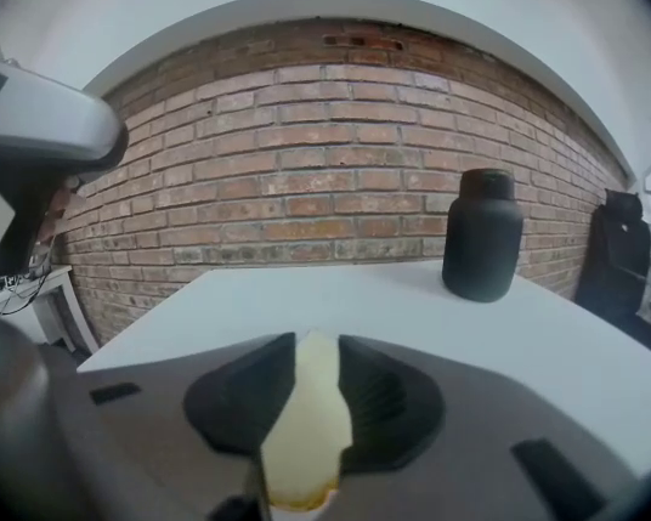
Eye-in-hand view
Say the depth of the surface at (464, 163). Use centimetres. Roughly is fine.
I'd say 40 centimetres.

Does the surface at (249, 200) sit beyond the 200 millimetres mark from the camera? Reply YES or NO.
YES

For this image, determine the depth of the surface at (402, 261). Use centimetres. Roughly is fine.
It's about 48 centimetres away.

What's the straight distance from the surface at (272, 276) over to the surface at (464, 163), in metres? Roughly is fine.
The distance is about 0.60 metres.

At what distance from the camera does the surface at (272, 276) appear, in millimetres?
Its depth is about 427 millimetres.

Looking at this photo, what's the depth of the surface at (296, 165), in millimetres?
403 millimetres.

